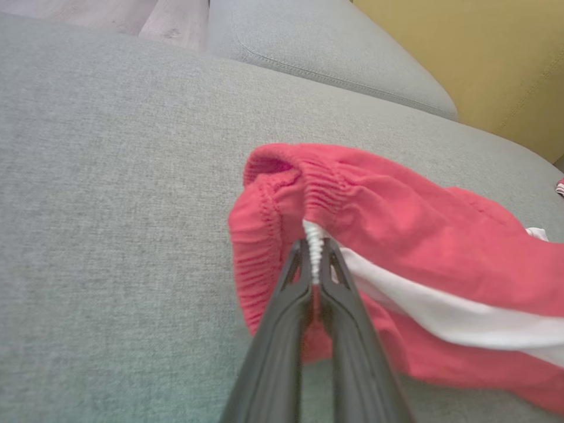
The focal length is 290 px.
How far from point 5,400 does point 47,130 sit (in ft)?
0.45

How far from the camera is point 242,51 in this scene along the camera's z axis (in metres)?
0.51

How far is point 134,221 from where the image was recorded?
14.6 centimetres

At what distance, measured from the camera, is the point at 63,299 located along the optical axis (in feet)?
0.38

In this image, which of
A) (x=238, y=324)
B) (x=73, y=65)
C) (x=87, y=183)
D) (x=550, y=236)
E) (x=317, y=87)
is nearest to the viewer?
(x=238, y=324)

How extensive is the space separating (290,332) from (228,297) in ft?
0.24

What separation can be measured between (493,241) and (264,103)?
20.9 centimetres

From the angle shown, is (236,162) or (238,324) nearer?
(238,324)

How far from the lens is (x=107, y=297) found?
12.1 centimetres

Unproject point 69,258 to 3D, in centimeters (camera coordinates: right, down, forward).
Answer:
(-8.9, 2.0, 12.7)

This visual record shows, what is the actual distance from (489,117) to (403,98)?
23.8 centimetres

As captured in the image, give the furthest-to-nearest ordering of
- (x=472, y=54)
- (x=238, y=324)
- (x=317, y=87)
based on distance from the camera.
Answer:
(x=472, y=54) > (x=317, y=87) > (x=238, y=324)

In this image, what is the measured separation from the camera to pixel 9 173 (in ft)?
0.48

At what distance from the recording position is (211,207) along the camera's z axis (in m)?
0.16

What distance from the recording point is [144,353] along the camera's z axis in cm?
11.1

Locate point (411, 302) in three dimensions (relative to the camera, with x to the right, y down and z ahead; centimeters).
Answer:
(5.1, 3.6, 10.6)

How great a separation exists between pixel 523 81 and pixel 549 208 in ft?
1.43

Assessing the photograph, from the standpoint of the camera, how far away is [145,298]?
0.12 m

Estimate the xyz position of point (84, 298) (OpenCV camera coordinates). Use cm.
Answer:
(-7.8, 3.5, 11.8)

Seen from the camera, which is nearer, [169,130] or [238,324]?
[238,324]

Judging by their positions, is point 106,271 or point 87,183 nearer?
point 106,271

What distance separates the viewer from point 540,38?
1.728 ft

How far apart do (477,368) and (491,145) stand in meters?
0.41
